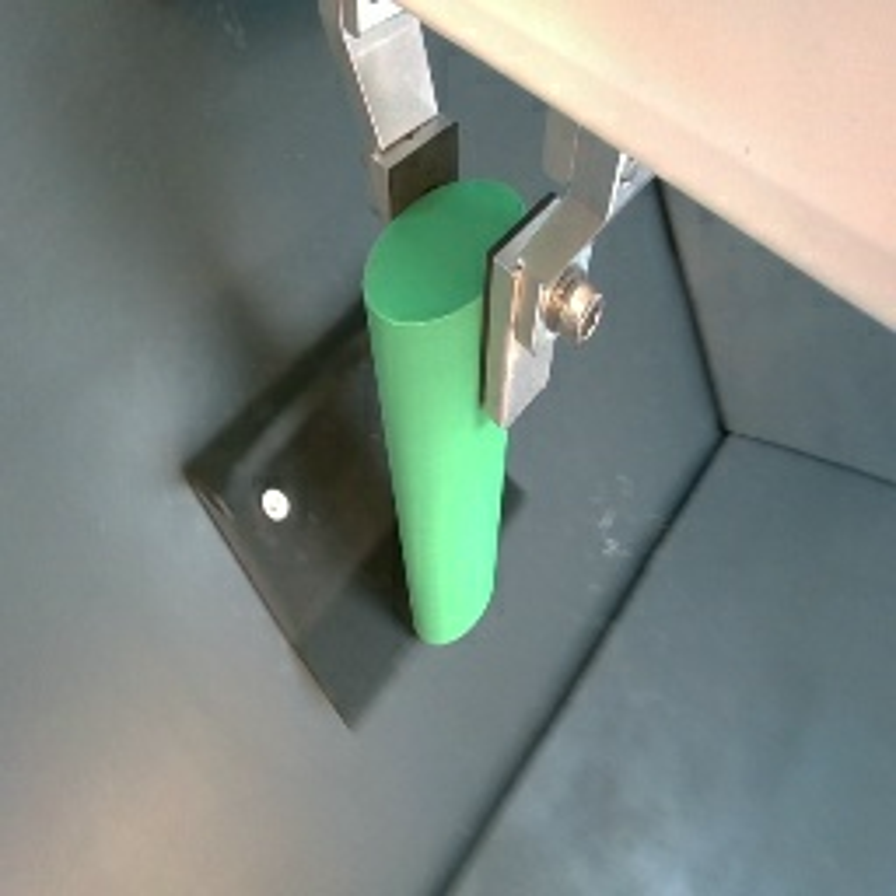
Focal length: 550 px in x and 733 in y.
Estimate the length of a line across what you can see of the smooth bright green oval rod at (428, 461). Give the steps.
Real size ≈ 14.4 cm
Edge pixels: (416, 627), (448, 187)
Size in pixels = √((448 - 416)² + (627 - 187)²) = 441 px
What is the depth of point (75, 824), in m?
0.210
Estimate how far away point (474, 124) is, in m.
0.296
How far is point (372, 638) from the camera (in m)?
0.248
